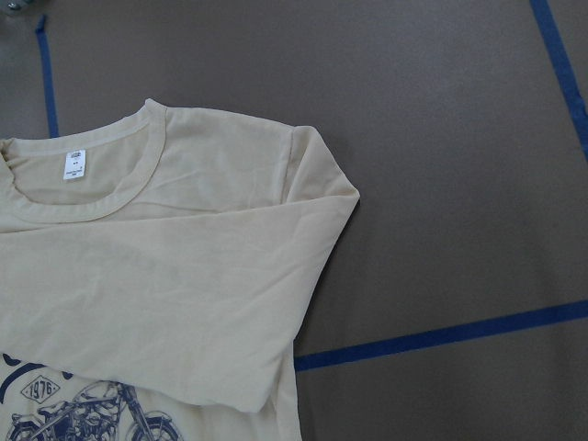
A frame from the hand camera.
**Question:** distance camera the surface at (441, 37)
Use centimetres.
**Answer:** 29.9 cm

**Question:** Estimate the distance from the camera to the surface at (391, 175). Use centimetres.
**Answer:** 29.7 cm

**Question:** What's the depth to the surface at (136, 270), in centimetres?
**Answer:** 33.7 cm

